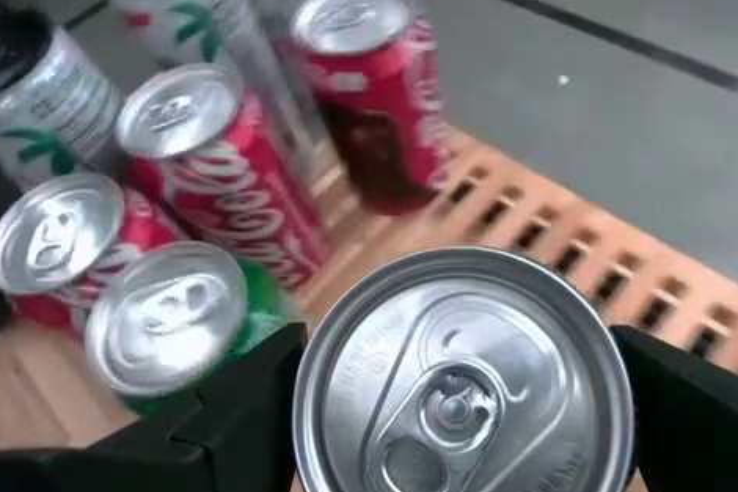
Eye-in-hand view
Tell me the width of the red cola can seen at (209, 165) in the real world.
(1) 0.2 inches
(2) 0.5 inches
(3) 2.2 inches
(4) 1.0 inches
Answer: (3) 2.2 inches
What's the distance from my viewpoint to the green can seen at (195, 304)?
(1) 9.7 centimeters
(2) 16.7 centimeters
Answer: (2) 16.7 centimeters
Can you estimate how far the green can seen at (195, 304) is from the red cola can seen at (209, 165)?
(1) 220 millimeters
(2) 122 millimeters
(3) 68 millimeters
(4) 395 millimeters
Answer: (3) 68 millimeters
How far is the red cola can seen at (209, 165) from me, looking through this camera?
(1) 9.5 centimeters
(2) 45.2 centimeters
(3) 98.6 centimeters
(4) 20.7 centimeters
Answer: (4) 20.7 centimeters
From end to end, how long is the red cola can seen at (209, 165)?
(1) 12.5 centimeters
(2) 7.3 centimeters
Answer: (1) 12.5 centimeters
